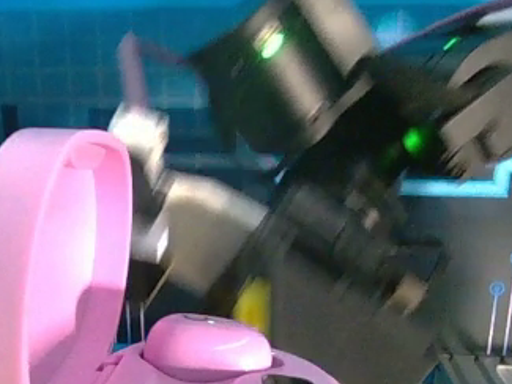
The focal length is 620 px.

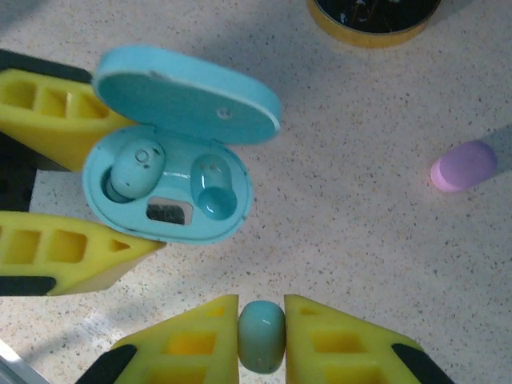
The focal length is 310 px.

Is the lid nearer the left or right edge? left
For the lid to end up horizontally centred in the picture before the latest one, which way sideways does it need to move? right
